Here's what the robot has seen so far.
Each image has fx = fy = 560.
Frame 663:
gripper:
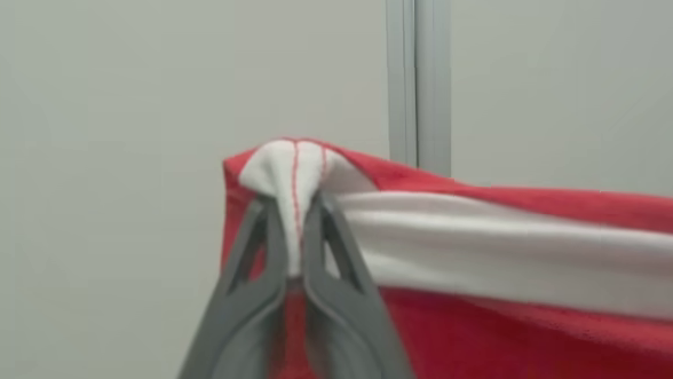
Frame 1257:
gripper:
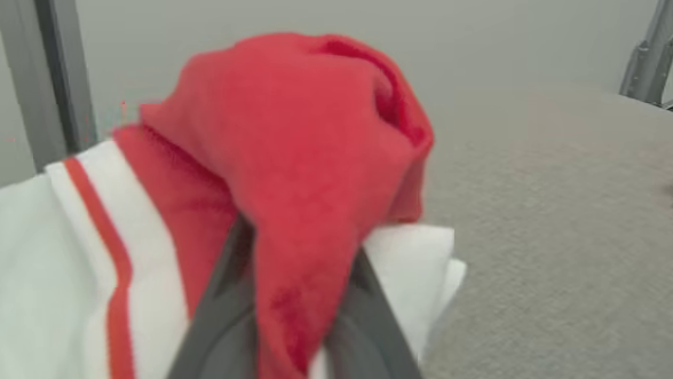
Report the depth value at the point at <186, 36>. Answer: approx. 21.4 inches
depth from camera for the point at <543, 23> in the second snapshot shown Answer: approx. 33.3 inches
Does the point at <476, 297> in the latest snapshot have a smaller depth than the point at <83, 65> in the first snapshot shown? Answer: yes
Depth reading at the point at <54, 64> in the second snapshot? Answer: approx. 19.5 inches
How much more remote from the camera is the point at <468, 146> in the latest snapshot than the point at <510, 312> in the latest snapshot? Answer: approx. 5.2 inches
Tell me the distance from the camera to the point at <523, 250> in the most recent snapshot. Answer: approx. 11.0 inches
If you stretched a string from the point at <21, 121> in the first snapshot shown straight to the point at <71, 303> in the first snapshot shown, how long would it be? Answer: approx. 7.3 inches
